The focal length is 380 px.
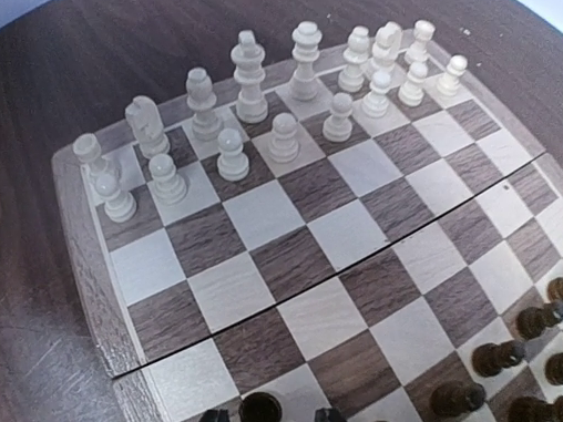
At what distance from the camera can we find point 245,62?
0.571 feet

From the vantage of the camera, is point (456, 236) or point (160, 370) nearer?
point (160, 370)

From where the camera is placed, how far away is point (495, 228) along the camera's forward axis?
0.592 feet

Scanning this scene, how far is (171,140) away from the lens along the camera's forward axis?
0.204m

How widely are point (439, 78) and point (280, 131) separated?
13.9 cm

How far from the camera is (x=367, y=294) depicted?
16.2cm

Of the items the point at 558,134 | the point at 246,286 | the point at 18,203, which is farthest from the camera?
the point at 558,134

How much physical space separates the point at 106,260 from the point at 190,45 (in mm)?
203

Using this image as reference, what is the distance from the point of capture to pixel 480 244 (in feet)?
0.576

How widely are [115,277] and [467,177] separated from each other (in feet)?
0.632

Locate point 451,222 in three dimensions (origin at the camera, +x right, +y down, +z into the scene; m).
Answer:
(0.088, 0.005, 0.181)

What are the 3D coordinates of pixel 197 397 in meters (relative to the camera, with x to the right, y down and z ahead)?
(-0.034, 0.076, 0.138)

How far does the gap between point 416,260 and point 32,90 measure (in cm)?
32.3

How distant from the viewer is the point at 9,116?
25.1cm

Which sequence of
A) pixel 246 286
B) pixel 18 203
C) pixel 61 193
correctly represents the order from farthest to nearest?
pixel 18 203 → pixel 61 193 → pixel 246 286

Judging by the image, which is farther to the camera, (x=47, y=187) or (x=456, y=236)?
(x=47, y=187)

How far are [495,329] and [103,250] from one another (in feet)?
0.637

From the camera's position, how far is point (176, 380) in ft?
0.462

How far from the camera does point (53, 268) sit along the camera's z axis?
0.188 m

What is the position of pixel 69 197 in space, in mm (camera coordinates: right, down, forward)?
(-116, -8, 184)

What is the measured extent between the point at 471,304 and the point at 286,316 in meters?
0.089

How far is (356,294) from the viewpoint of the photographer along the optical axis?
0.531 ft

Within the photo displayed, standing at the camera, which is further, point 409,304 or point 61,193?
point 61,193
